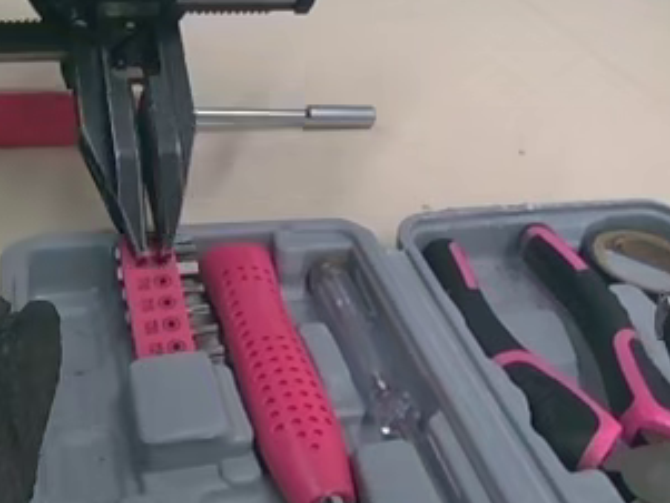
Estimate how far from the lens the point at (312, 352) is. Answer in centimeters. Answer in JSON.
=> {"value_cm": 25.2}
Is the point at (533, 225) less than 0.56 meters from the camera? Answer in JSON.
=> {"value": true}
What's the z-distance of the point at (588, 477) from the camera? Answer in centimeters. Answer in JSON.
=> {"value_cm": 22.2}
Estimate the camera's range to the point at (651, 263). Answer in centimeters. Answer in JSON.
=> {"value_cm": 31.9}
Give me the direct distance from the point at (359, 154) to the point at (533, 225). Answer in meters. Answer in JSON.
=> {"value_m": 0.093}
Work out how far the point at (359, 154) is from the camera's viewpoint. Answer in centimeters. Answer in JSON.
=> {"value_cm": 37.8}
